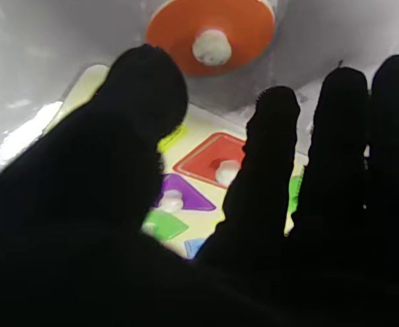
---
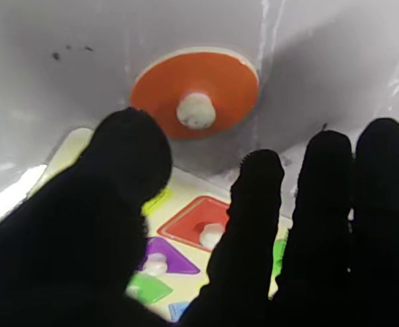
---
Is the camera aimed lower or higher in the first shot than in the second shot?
Lower

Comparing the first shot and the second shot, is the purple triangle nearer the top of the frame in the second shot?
No

